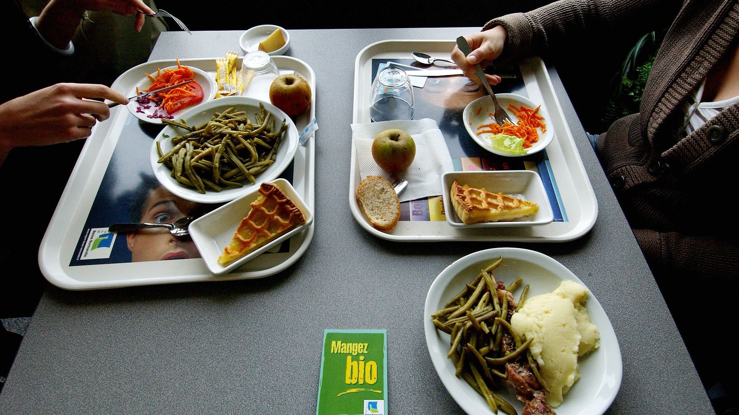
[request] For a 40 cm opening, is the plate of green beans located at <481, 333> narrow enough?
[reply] yes
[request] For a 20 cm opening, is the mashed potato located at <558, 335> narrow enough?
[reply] yes
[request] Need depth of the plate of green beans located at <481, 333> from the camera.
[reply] 47.8 cm
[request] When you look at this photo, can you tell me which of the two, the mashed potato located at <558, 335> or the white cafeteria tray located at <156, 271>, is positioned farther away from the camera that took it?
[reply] the white cafeteria tray
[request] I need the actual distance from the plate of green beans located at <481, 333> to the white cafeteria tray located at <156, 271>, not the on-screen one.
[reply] 40.4 cm
